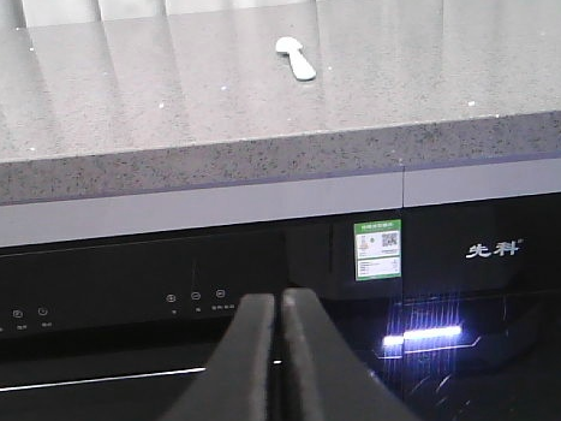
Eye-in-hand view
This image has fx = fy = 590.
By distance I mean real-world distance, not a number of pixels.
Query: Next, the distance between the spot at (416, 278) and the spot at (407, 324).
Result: 57 mm.
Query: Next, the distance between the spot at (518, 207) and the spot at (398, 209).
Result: 112 mm.
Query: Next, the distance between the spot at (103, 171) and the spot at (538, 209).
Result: 400 mm.
